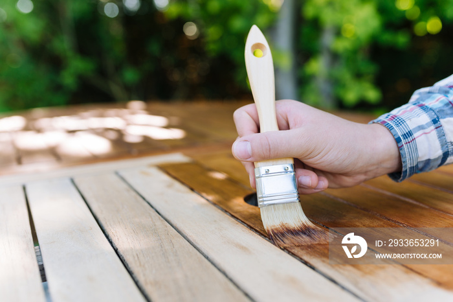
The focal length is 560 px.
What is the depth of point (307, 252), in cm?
46.1
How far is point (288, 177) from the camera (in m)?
0.51
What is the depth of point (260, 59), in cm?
53.2
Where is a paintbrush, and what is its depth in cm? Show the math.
Pixel: (280, 169)
Edge pixels: (253, 25), (292, 245)
Apparent size = √((292 - 253)² + (245 - 25)²) = 223 px
Actual size ≈ 20.2 cm
Depth = focal length × actual size / apparent size = 560 × 20.2 / 223 = 50.7 cm
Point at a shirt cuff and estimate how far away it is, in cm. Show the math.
Pixel: (415, 138)
Edge pixels: (406, 104), (424, 171)
Apparent size = √((424 - 406)² + (171 - 104)²) = 69 px
Actual size ≈ 7.0 cm
Depth = focal length × actual size / apparent size = 560 × 7.0 / 69 = 56.8 cm
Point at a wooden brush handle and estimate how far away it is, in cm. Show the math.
Pixel: (262, 86)
Edge pixels: (253, 25), (274, 164)
Apparent size = √((274 - 253)² + (164 - 25)²) = 141 px
Actual size ≈ 13.3 cm
Depth = focal length × actual size / apparent size = 560 × 13.3 / 141 = 52.8 cm
